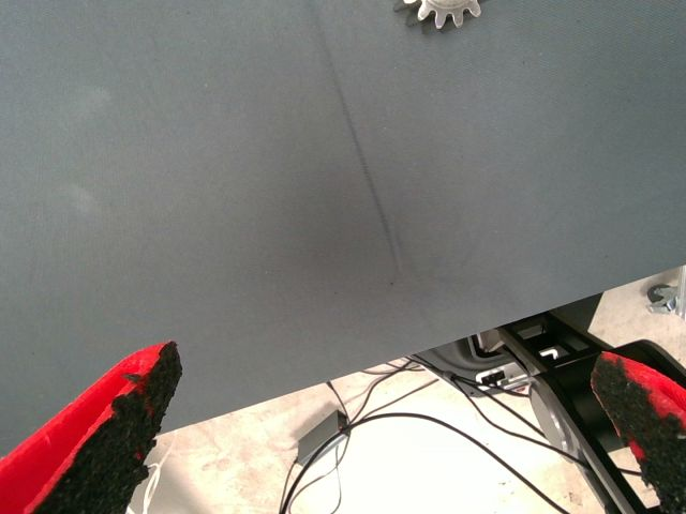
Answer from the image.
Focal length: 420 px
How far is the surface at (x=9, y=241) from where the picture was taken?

~0.266 m

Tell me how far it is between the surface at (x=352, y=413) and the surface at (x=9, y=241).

~1.493 m

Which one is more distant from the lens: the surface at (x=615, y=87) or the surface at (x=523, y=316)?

the surface at (x=523, y=316)

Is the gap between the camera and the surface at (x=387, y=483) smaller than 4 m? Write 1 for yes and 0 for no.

1

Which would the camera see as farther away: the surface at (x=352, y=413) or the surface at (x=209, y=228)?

the surface at (x=352, y=413)

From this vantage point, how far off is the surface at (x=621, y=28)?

~0.249 m

